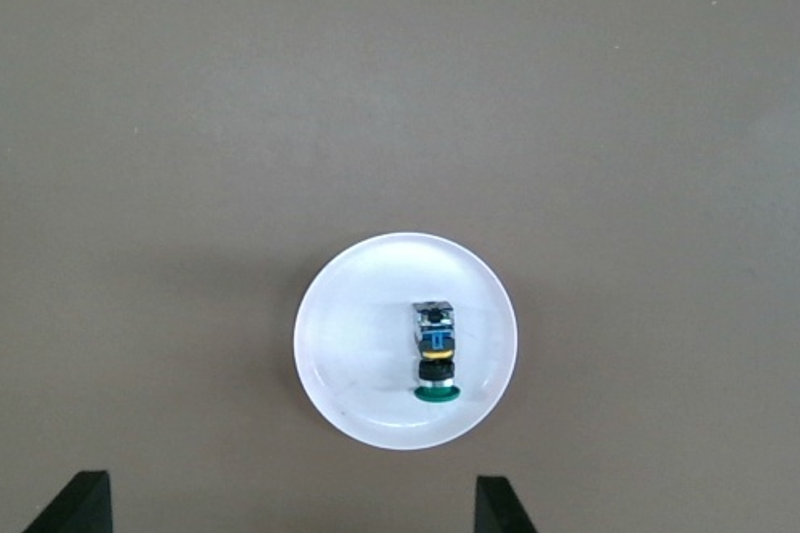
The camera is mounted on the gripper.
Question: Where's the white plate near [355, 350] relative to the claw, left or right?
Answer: right

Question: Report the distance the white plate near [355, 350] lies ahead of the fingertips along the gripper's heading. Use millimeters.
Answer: 362

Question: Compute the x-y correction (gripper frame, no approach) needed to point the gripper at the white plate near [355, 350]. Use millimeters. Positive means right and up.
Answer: (28, -56)

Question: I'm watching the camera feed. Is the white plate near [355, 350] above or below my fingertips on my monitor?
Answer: above

